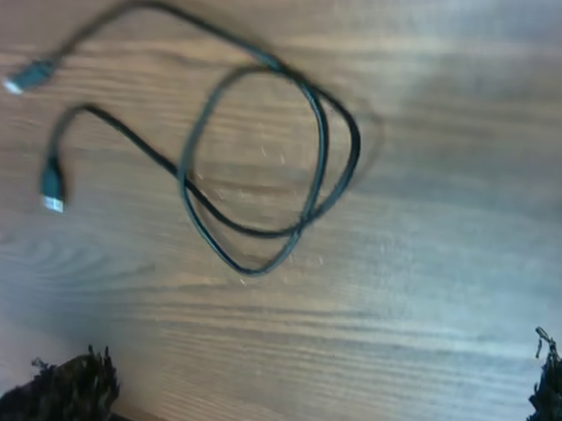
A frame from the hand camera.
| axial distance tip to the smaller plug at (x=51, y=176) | 9.7 inches |
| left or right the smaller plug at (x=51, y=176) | left |
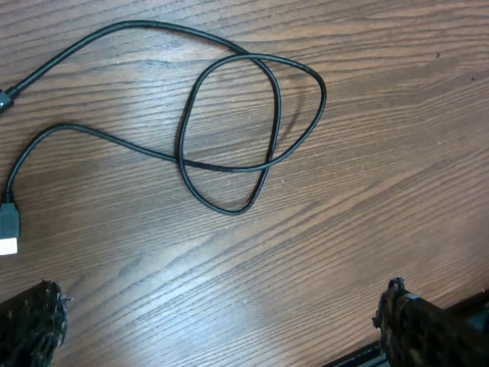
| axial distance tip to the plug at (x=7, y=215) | 5.3 inches |
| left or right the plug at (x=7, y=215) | left |
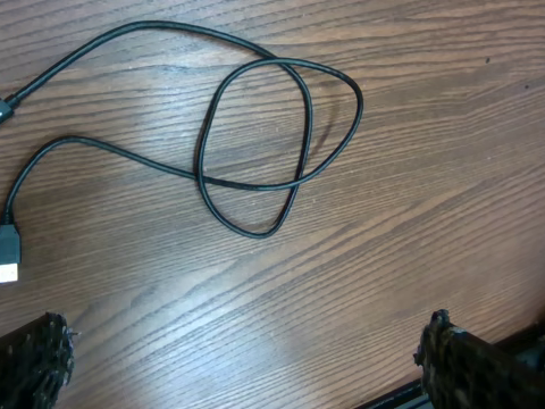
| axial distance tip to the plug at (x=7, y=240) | 5.3 inches |
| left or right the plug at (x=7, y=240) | left |
